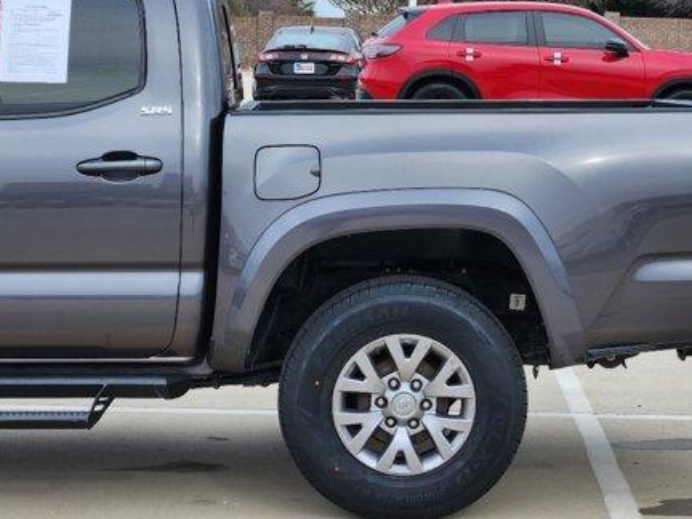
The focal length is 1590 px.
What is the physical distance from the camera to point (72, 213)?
544 cm

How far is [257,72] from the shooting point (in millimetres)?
25546

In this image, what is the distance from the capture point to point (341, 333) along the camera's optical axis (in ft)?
17.9

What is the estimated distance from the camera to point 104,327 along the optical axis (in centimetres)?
548

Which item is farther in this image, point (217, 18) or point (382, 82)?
point (382, 82)

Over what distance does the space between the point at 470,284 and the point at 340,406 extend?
31.8 inches

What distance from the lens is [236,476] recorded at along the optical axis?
249 inches

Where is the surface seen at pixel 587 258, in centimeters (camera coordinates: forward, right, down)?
(552, 84, 0)

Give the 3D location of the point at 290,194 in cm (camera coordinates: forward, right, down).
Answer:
(549, -19, -22)

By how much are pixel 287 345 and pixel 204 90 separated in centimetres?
110

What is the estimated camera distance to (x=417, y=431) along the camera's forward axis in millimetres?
5532

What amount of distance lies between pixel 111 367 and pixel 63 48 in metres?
1.15

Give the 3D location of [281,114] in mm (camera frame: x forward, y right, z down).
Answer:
(5528, -226, -506)

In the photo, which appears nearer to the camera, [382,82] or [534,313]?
[534,313]

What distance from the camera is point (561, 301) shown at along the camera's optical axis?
5520 millimetres

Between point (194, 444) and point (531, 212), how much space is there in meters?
2.13

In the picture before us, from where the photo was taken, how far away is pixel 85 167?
5.46 meters

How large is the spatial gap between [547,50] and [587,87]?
0.63 meters

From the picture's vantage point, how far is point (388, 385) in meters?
5.51

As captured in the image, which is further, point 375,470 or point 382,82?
point 382,82

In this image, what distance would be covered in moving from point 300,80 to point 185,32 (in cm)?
1945
